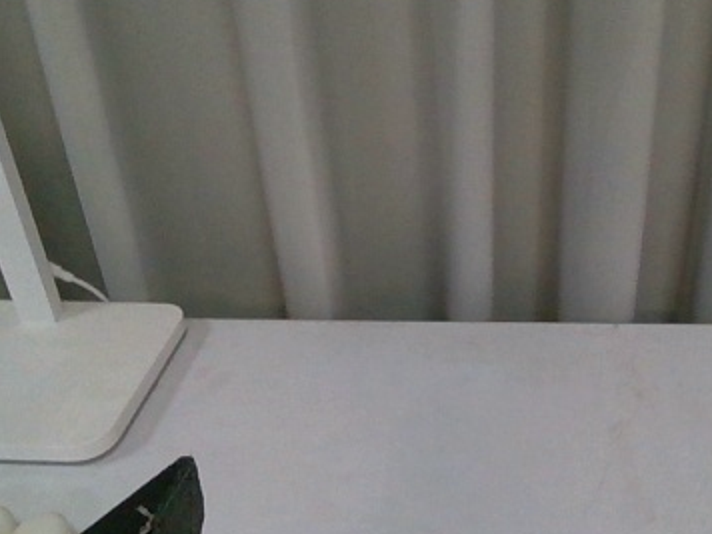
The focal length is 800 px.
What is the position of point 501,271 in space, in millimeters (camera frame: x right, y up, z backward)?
(116, -3, -628)

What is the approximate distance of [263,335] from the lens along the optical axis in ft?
1.941

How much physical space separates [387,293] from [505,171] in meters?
0.151

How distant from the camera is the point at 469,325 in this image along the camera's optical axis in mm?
583

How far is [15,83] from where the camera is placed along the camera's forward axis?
62.5 cm

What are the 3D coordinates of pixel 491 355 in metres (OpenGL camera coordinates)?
(0.094, -0.061, -0.546)

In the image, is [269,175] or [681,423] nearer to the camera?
[681,423]

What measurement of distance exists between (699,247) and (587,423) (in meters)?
0.211

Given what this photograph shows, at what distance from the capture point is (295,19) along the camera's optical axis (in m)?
0.548

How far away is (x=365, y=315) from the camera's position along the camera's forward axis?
685 millimetres

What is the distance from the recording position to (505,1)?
533mm

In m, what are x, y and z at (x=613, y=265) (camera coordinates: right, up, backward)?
(0.192, 0.002, -0.579)

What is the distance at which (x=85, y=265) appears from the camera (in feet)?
2.291

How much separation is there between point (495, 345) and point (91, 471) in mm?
271

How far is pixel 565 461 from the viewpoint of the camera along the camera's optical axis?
444mm

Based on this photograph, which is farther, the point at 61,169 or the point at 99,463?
the point at 61,169

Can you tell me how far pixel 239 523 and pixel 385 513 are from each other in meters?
0.078

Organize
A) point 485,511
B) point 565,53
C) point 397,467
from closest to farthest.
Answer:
point 485,511 → point 397,467 → point 565,53

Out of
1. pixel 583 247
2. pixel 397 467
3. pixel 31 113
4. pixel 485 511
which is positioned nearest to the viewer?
pixel 485 511

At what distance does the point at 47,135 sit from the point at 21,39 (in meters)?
0.073

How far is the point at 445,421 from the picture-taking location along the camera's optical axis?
486mm

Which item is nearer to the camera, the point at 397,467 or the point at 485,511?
the point at 485,511

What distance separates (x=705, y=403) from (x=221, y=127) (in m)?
0.400
